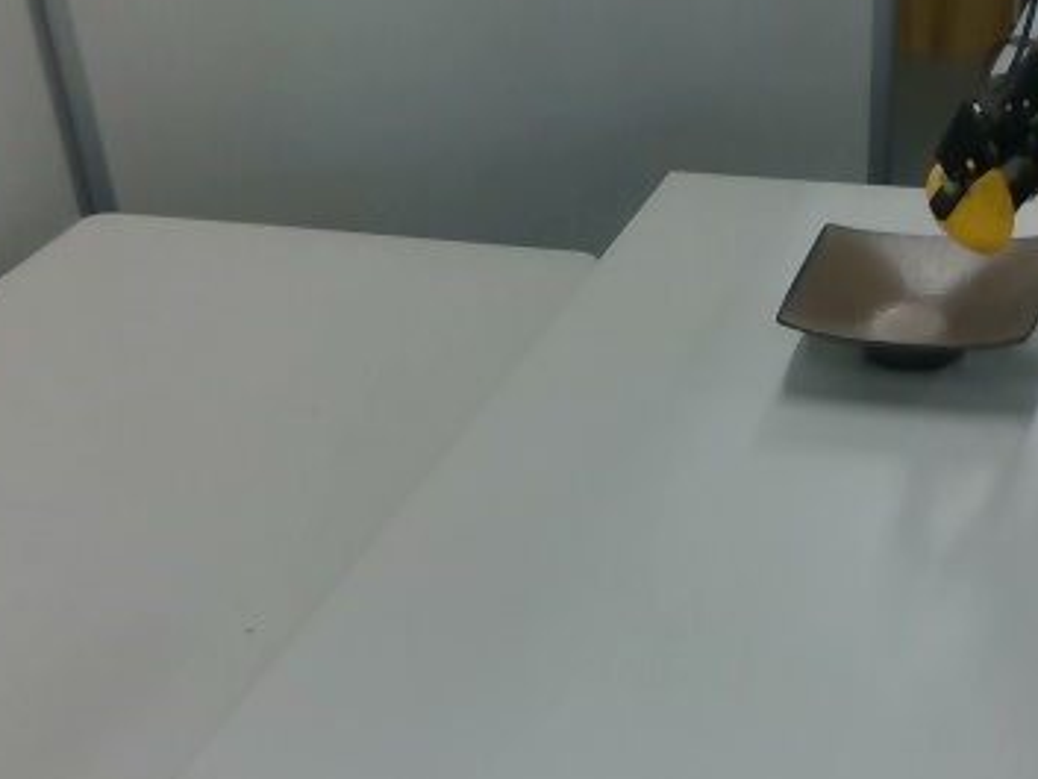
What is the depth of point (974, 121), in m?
1.39
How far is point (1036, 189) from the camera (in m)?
1.48
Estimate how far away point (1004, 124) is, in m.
1.41
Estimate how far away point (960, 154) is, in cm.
141.4
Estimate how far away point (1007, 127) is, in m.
1.41
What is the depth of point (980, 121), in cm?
139.2
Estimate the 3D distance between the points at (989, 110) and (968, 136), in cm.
2.6
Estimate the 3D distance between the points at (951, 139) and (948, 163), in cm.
1.9
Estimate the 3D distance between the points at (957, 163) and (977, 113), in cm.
4.3
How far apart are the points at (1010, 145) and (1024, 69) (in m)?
0.06
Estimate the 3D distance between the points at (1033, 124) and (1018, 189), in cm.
8.3
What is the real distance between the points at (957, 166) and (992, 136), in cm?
4.1
